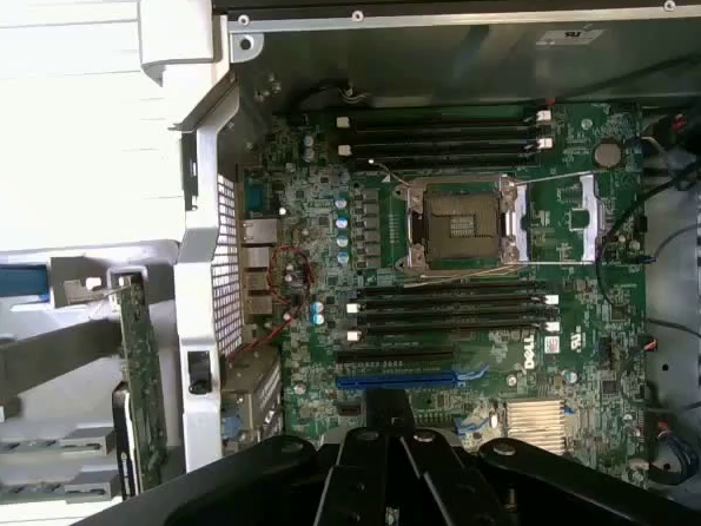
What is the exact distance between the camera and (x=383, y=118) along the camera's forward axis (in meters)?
0.36

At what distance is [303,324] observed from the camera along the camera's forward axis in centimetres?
36.3

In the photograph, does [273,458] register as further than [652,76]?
No

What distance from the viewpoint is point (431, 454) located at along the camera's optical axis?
101 millimetres

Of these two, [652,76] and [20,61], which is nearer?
[652,76]

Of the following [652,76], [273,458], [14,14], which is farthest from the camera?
[14,14]

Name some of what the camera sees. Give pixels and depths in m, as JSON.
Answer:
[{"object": "socket", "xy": [460, 225], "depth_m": 0.358}, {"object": "green circuit board", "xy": [583, 339], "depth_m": 0.366}]

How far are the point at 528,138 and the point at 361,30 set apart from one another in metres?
0.20

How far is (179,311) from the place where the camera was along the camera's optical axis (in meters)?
0.20

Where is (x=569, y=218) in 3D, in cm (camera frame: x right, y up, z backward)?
(17.2, 3.5, -36.4)

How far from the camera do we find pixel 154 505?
80mm

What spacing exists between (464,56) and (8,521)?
0.48m

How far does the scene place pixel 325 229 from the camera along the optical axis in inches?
14.22

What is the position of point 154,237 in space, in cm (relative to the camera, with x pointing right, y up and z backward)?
(-15.6, 2.0, -36.9)

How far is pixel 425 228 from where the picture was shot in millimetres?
359

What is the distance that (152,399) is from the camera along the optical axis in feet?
1.09

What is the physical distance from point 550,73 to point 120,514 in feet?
1.09

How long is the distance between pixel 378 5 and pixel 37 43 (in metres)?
0.31
